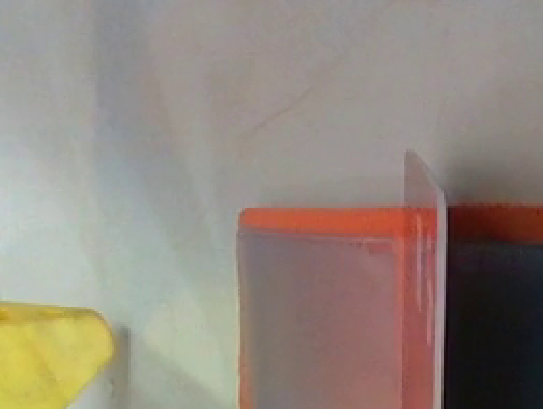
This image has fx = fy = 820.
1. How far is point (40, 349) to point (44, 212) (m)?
0.096
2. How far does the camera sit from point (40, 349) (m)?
0.239
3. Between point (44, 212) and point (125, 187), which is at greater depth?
point (44, 212)
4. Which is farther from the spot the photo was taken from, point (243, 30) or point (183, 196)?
point (183, 196)
